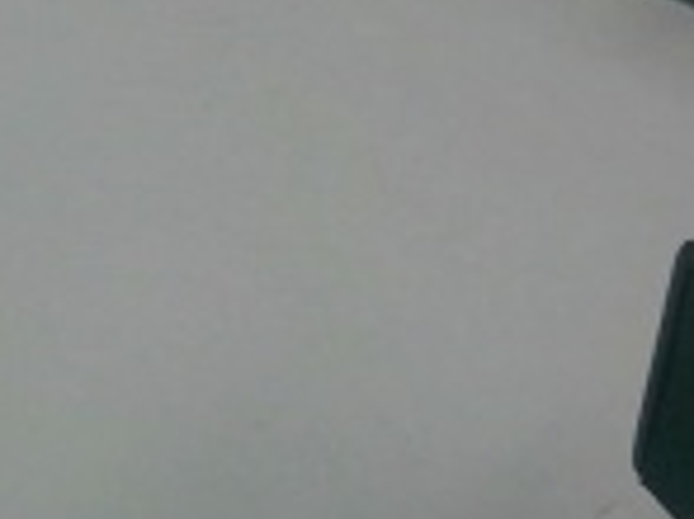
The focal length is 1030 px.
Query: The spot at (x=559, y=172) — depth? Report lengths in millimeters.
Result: 218 millimeters
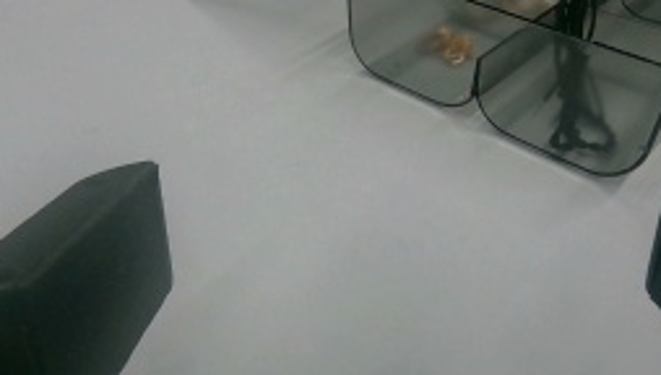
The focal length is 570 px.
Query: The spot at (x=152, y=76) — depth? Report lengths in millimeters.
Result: 243 millimeters
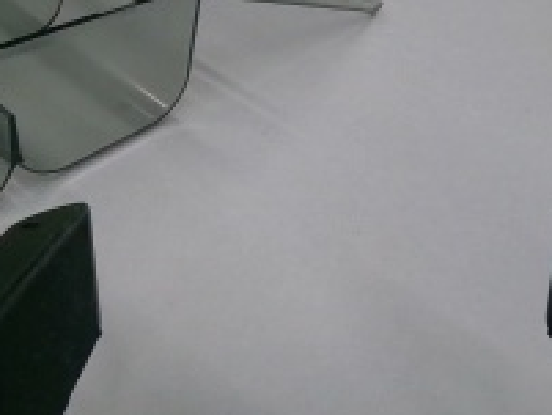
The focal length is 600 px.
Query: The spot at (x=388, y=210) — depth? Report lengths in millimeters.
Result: 180 millimeters
